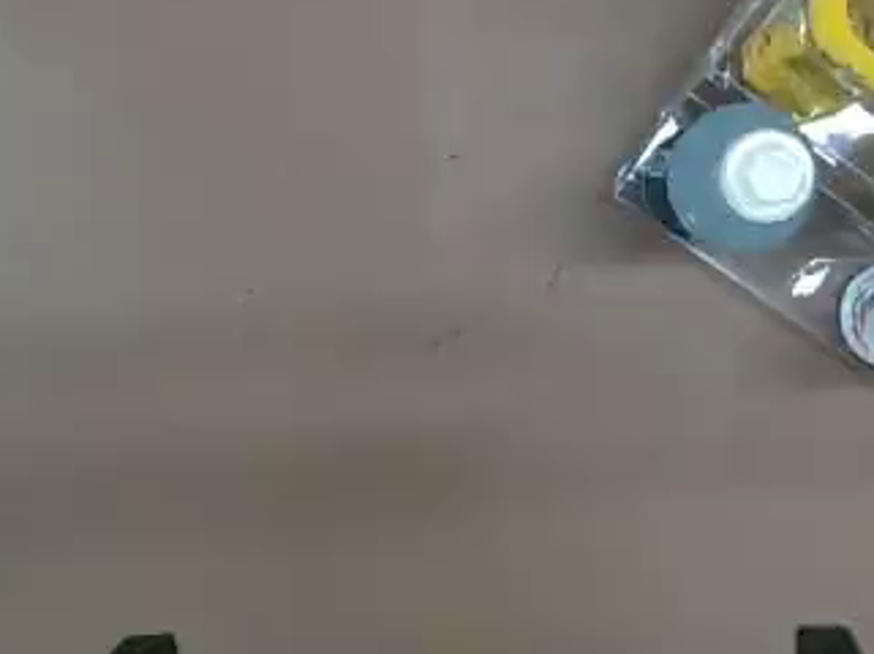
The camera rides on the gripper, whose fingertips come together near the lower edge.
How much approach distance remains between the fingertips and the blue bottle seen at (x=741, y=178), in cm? Roughly 29.9 cm ahead of the tips.
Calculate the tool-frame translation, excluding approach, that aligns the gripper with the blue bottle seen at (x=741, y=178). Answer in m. The gripper should go 0.086 m to the right and 0.059 m up.
